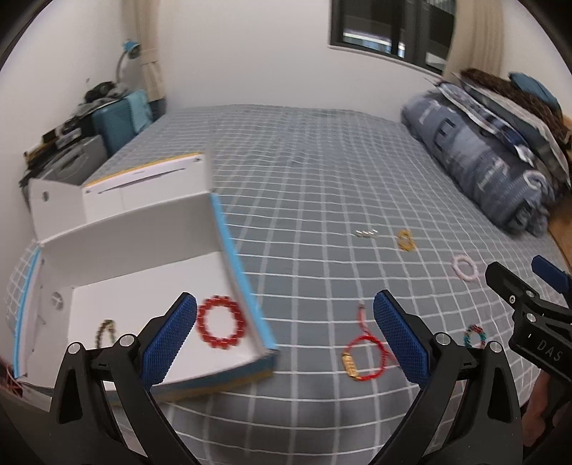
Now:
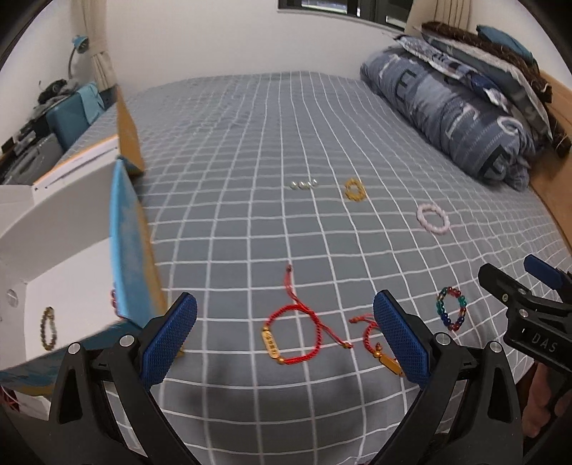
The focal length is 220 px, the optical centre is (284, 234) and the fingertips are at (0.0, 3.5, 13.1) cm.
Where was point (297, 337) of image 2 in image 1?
[367, 361]
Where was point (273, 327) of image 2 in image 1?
[351, 352]
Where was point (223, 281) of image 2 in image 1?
[307, 314]
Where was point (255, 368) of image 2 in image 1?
[337, 385]
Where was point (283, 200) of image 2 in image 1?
[352, 247]
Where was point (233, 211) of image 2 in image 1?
[310, 253]
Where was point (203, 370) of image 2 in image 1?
[293, 388]
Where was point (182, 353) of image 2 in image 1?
[270, 374]
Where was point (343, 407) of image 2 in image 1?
[398, 413]
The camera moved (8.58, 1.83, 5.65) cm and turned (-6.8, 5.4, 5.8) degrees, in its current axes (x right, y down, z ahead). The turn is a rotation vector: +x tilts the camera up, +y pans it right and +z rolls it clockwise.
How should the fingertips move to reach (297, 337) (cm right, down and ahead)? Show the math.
In image 1: (367, 361)
Lens distortion: too large to triangulate
Depth by eye ≈ 20.6 cm
Right of the camera ≈ 1.4 cm
Down from the camera ≈ 10.4 cm
Offset = (right, down, depth) − fingertips = (1.4, 10.4, 20.6) − (0.0, 3.5, 13.1) = (1.4, 6.9, 7.5) cm
Between the fingers? no
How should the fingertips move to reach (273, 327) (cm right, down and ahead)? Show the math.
In image 1: (351, 352)
Lens distortion: too large to triangulate
Depth by eye ≈ 21.4 cm
Right of the camera ≈ -1.1 cm
Down from the camera ≈ 9.5 cm
Offset = (right, down, depth) − fingertips = (-1.1, 9.5, 21.4) − (0.0, 3.5, 13.1) = (-1.1, 6.0, 8.3) cm
Between the fingers? no
